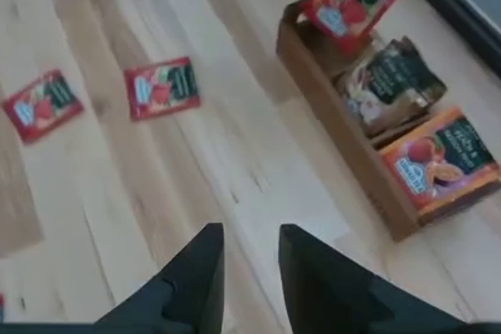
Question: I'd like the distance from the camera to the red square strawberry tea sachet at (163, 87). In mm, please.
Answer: 448 mm

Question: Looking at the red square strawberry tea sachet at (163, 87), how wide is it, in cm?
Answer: 7.3 cm

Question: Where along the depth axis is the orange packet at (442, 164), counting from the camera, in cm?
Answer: 32.9 cm

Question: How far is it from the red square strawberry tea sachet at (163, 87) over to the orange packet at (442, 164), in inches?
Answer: 11.1 in

